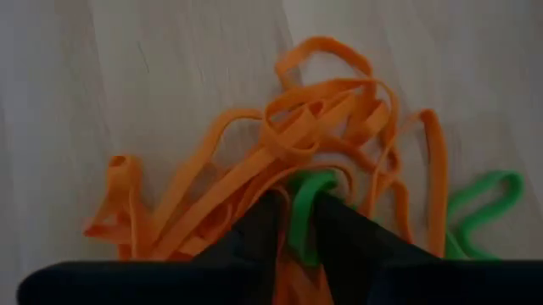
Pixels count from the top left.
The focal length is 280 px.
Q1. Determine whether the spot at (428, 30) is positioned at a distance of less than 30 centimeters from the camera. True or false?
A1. True

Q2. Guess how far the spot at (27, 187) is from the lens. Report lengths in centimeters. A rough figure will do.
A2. 11

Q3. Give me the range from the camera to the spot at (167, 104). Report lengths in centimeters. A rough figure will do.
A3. 12

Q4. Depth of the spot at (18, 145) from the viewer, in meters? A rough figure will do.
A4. 0.12

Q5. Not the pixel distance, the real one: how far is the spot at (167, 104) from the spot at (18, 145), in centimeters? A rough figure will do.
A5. 7

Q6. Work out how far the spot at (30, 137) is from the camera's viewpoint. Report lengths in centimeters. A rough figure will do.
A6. 12

